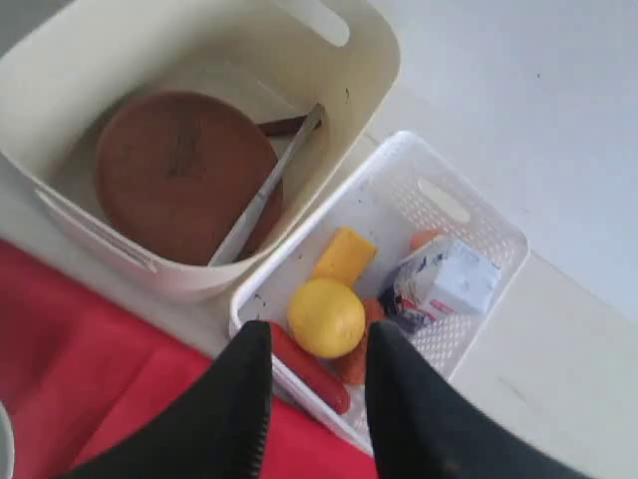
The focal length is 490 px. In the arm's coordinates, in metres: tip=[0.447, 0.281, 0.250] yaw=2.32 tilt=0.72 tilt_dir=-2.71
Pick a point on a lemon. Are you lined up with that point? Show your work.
Lemon: pixel (327, 317)
Going straight down, the gripper lands at: (215, 375)
Gap right in the picture ≈ 0.071 m
Gap up in the picture ≈ 0.039 m
Picture right, in the arm's axes = (cos(yaw), sin(yaw)) = (cos(2.32), sin(2.32)) = (-0.681, 0.732)
Picture up, in the arm's axes = (-sin(yaw), cos(yaw)) = (-0.732, -0.681)
Move = gap right × picture right + gap up × picture up = 0.071 × (-0.681, 0.732) + 0.039 × (-0.732, -0.681) = (-0.077, 0.025) m
New position = tip + move = (0.447, 0.281) + (-0.077, 0.025) = (0.370, 0.306) m
Distance to move = √((-0.077)² + 0.025²) = 0.081 m
Lined up (within 0.02 m)? 0.081 ≥ 0.02, so no
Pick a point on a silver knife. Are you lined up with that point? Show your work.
Silver knife: pixel (264, 196)
Going straight down, the gripper lands at: (215, 375)
Gap right in the picture ≈ 0.027 m
Gap up in the picture ≈ 0.141 m
Picture right, in the arm's axes = (cos(yaw), sin(yaw)) = (cos(2.32), sin(2.32)) = (-0.681, 0.732)
Picture up, in the arm's axes = (-sin(yaw), cos(yaw)) = (-0.732, -0.681)
Move = gap right × picture right + gap up × picture up = 0.027 × (-0.681, 0.732) + 0.141 × (-0.732, -0.681) = (-0.122, -0.076) m
New position = tip + move = (0.447, 0.281) + (-0.122, -0.076) = (0.325, 0.205) m
Distance to move = √((-0.122)² + (-0.076)²) = 0.144 m
Lined up (within 0.02 m)? 0.144 ≥ 0.02, so no
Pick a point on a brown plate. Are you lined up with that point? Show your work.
Brown plate: pixel (184, 175)
Going straight down, the gripper lands at: (215, 375)
Gap right in the picture ≈ -0.037 m
Gap up in the picture ≈ 0.152 m
Picture right, in the arm's axes = (cos(yaw), sin(yaw)) = (cos(2.32), sin(2.32)) = (-0.681, 0.732)
Picture up, in the arm's axes = (-sin(yaw), cos(yaw)) = (-0.732, -0.681)
Move = gap right × picture right + gap up × picture up = -0.037 × (-0.681, 0.732) + 0.152 × (-0.732, -0.681) = (-0.086, -0.131) m
New position = tip + move = (0.447, 0.281) + (-0.086, -0.131) = (0.361, 0.150) m
Distance to move = √((-0.086)² + (-0.131)²) = 0.157 m
Lined up (within 0.02 m)? 0.157 ≥ 0.02, so no
